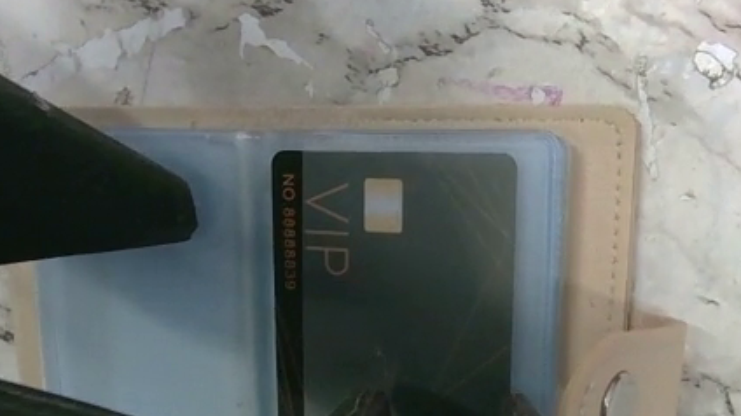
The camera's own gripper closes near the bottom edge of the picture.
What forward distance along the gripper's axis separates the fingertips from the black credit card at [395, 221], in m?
about 0.034 m
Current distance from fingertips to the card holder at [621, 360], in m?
about 0.036 m
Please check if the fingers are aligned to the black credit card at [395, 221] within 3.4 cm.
yes
